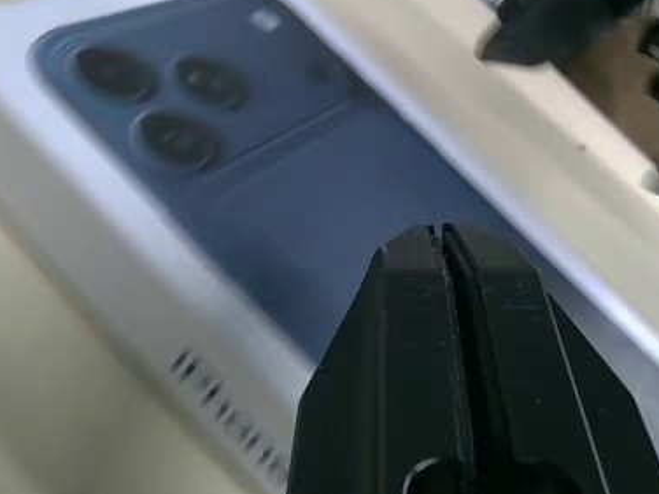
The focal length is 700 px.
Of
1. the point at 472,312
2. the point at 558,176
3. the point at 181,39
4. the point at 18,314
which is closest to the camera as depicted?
the point at 472,312

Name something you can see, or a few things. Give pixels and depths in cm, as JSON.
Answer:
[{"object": "lid", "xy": [290, 167], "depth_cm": 15.9}]

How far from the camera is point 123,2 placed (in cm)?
16.4

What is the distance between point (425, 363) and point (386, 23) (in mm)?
333

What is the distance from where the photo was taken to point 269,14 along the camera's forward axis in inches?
7.77

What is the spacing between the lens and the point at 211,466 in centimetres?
12.6

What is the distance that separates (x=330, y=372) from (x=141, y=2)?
131mm

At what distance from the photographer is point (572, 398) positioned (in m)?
0.063

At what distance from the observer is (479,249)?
0.082 meters

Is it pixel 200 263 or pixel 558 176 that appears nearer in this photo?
pixel 200 263

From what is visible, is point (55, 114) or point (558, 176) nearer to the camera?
point (55, 114)

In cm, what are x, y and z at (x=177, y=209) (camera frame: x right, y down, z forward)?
(-2.8, -0.7, 13.3)

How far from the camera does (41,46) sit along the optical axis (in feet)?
0.465

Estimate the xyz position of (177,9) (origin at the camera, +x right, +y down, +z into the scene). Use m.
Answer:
(-0.038, -0.060, 0.174)

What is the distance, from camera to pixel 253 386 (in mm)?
121

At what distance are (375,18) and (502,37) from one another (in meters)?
0.159

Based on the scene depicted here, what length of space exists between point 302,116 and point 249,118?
0.018m

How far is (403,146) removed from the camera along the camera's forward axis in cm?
19.3
